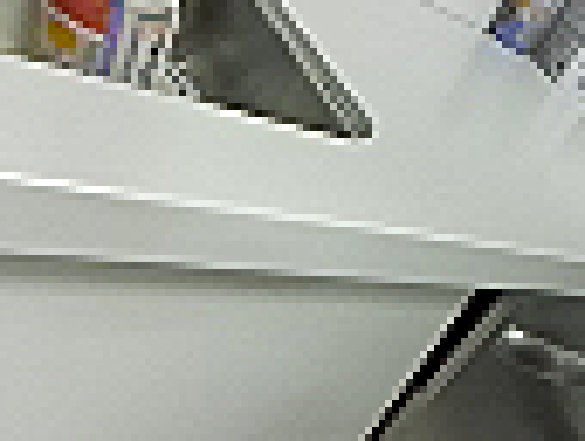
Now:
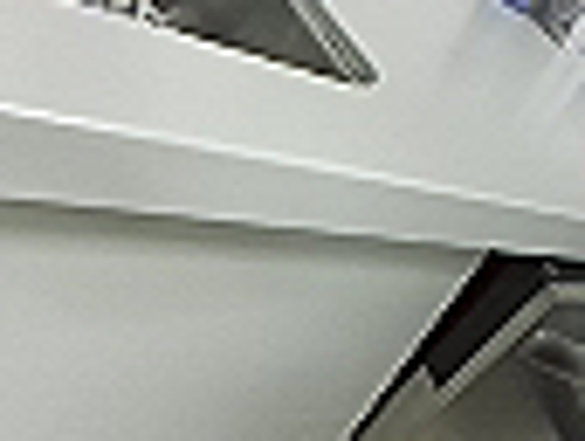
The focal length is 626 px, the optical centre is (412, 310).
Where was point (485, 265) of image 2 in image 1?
[478, 300]
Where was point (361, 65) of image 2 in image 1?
[361, 120]
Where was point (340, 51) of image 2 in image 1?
[340, 105]
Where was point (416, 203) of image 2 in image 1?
[408, 248]
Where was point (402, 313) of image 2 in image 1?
[400, 346]
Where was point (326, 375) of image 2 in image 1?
[329, 404]
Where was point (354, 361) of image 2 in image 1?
[355, 391]
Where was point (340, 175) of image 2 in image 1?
[338, 226]
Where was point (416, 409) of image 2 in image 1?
[415, 437]
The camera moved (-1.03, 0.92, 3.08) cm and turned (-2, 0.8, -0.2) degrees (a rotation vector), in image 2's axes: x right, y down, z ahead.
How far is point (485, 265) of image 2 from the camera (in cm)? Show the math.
Same point in image 1: (478, 300)
Lens distortion: small
Corrected for the turn = (478, 300) rotated by (2, -0.8, 0.2) degrees = (469, 278)
Disparity in x = 469 - 485 = -16 px
Pixels from centre = 469 - 412 = 57 px
Depth = (focal length * move right - pixels from centre * move ahead) / disparity = (626 * (-1.03) - 57 * 3.08) / (-16) = (-644.78 - 175.56) / (-16) = -820.34 / (-16) = 51.3 cm
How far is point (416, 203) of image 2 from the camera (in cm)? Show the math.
Same point in image 1: (408, 248)
Lens distortion: small
Corrected for the turn = (408, 248) rotated by (2, -0.8, 0.2) degrees = (399, 226)
Disparity in y = 226 - 203 = 23 px
Pixels from centre = 226 - 310 = -84 px
Depth = (focal length * move down - pixels from centre * move ahead) / disparity = (626 * 0.92 - (-84) * 3.08) / 23 = (575.92 - (-258.72)) / 23 = 834.64 / 23 = 36.3 cm
